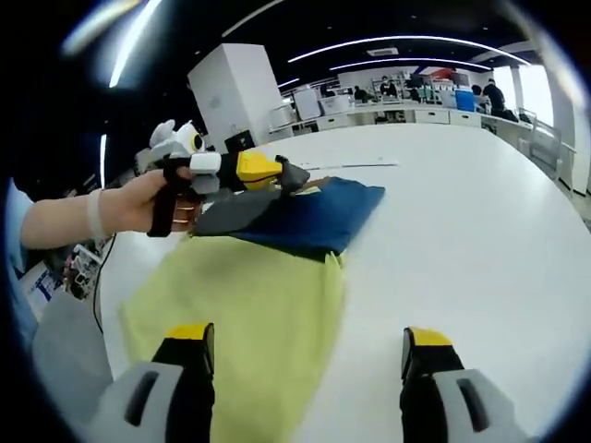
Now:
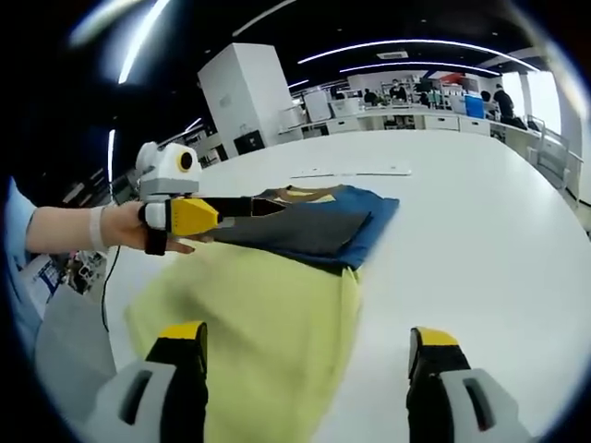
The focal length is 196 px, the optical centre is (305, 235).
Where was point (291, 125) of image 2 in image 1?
[281, 124]
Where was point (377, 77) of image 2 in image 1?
[367, 74]
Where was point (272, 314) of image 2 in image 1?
[257, 302]
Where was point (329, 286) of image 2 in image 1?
[311, 273]
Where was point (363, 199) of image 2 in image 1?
[348, 189]
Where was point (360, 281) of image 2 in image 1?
[344, 266]
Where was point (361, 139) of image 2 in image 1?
[350, 134]
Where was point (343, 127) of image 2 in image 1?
[333, 124]
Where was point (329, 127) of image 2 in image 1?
[319, 125]
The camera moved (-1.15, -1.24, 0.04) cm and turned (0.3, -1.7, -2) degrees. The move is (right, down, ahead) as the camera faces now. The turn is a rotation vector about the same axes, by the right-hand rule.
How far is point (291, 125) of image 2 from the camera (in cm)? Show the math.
In image 1: (281, 124)
Lens distortion: too large to triangulate
Depth by eye ≈ 222.3 cm
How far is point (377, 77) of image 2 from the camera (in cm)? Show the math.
In image 1: (367, 74)
Lens distortion: too large to triangulate
Depth by eye ≈ 412.4 cm
